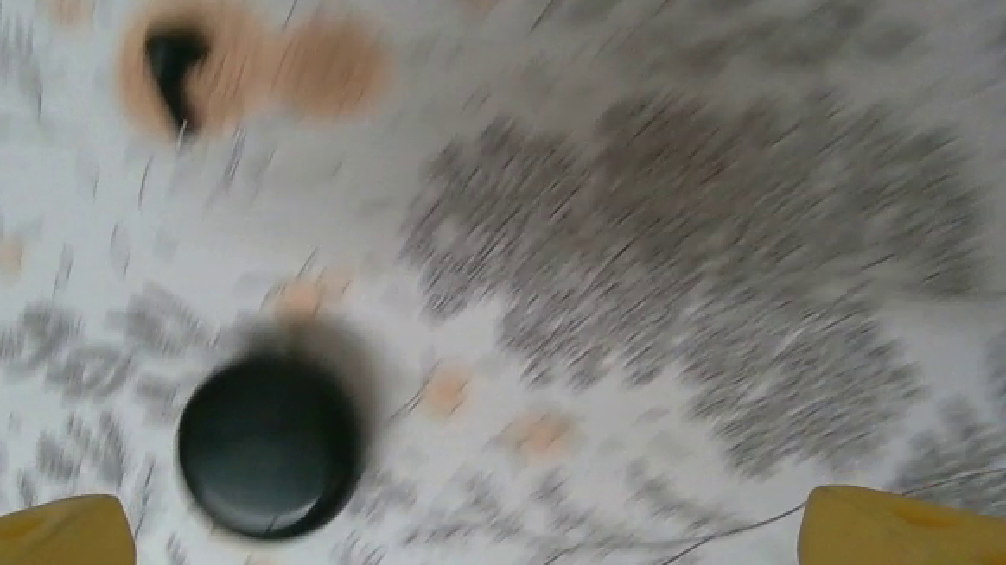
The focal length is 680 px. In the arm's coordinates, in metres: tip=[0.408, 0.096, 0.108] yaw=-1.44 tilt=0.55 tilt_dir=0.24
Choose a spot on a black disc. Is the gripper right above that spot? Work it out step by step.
Black disc: pixel (270, 429)
Where the gripper would land: (485, 432)
Gap right in the image ≈ -0.054 m
Gap up in the image ≈ 0.003 m
Image right, in the arm's axes = (cos(yaw), sin(yaw)) = (cos(-1.44), sin(-1.44)) = (0.130, -0.991)
Image up, in the arm's axes = (-sin(yaw), cos(yaw)) = (0.991, 0.130)
Move = gap right * image right + gap up * image up = -0.054 * (0.130, -0.991) + 0.003 * (0.991, 0.130) = (-0.004, 0.054) m
Target = tip + move = (0.408, 0.096) + (-0.004, 0.054) = (0.404, 0.150) m
Distance to move = sqrt((-0.004)^2 + 0.054^2) = 0.054 m
Lined up (within 0.02 m)? 0.054 >= 0.02, so no
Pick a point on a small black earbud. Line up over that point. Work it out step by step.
Small black earbud: pixel (173, 50)
Where the gripper would land: (485, 432)
Gap right in the image ≈ -0.088 m
Gap up in the image ≈ 0.110 m
Image right, in the arm's axes = (cos(yaw), sin(yaw)) = (cos(-1.44), sin(-1.44)) = (0.130, -0.991)
Image up, in the arm's axes = (-sin(yaw), cos(yaw)) = (0.991, 0.130)
Move = gap right * image right + gap up * image up = -0.088 * (0.130, -0.991) + 0.110 * (0.991, 0.130) = (0.098, 0.102) m
Target = tip + move = (0.408, 0.096) + (0.098, 0.102) = (0.506, 0.198) m
Distance to move = sqrt(0.098^2 + 0.102^2) = 0.141 m
Lined up before moving (within 0.02 m)? 0.141 >= 0.02, so no
